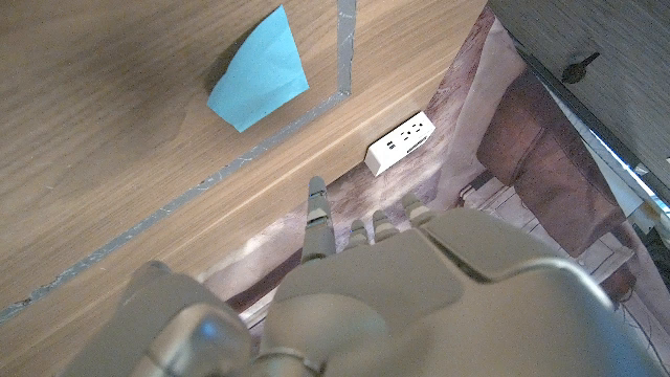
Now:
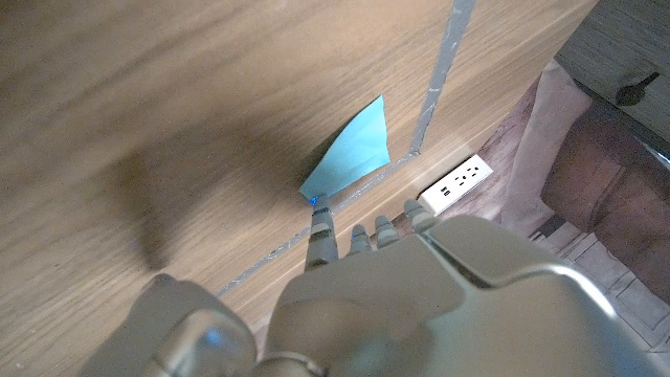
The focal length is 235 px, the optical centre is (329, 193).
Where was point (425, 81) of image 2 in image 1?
[331, 1]
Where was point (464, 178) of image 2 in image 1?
[408, 133]
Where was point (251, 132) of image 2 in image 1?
[122, 14]
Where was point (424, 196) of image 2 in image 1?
[371, 149]
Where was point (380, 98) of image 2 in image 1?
[281, 10]
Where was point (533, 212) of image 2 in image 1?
[468, 168]
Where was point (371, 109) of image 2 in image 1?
[273, 21]
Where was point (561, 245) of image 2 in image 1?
[487, 197]
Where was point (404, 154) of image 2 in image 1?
[333, 91]
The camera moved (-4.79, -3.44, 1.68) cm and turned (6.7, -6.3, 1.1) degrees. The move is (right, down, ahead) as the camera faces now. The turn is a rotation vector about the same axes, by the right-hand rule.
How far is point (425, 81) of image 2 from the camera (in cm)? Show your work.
In image 1: (331, 1)
Lens distortion: small, but non-square pixels can throw off triangulation
Depth by eye ≈ 16.5 cm
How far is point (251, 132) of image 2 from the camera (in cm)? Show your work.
In image 1: (122, 14)
Lens distortion: small, but non-square pixels can throw off triangulation
Depth by eye ≈ 11.1 cm
